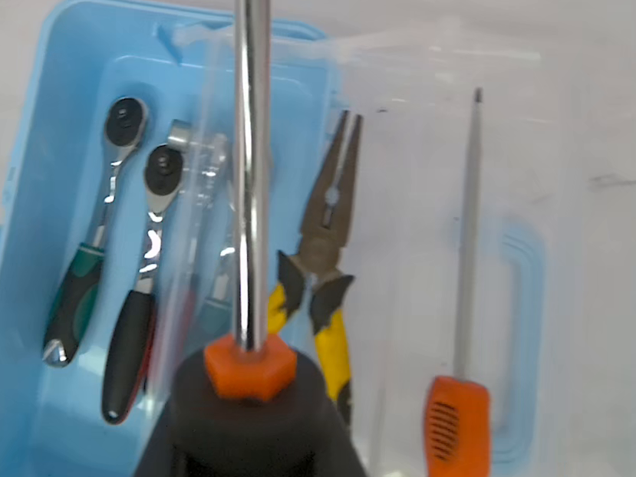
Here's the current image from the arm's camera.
the spot at (x=623, y=7) depth (cm): 32
range the spot at (x=447, y=432) to the spot at (x=41, y=346) (cm): 23
the spot at (x=505, y=170) observed depth (cm): 32
